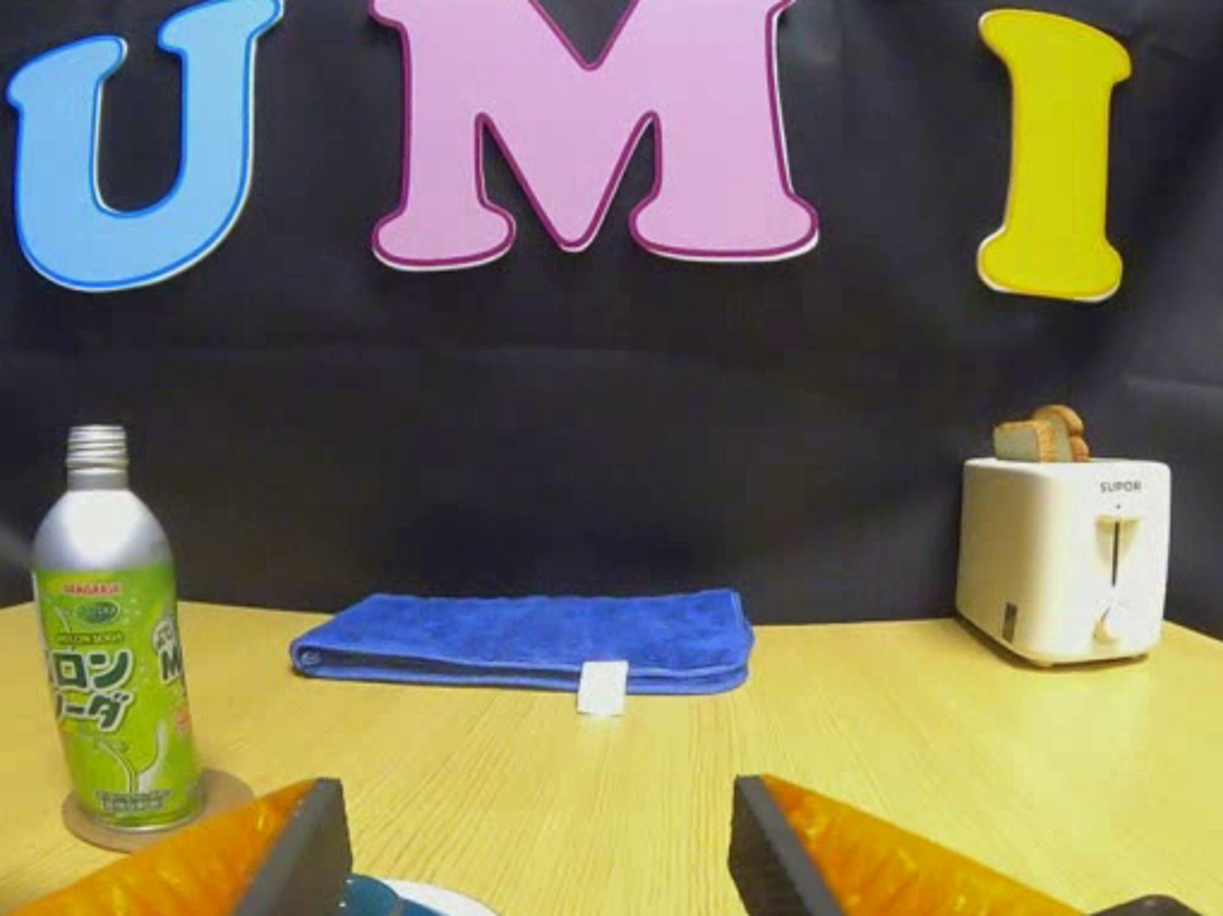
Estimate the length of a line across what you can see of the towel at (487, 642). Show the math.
Physical span ≈ 36.6 cm
Edge pixels: (293, 642), (749, 642)
Apparent span = 749 - 293 = 456 px
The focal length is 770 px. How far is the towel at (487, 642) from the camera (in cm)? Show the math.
Depth = focal length × physical span / apparent span = 770 × 36.6 / 456 = 61.8 cm
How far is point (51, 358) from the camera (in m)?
0.767
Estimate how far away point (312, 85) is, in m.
0.652
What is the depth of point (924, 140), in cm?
56.3
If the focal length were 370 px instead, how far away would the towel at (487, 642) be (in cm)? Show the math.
Depth = focal length × physical span / apparent span = 370 × 36.6 / 456 = 29.7 cm
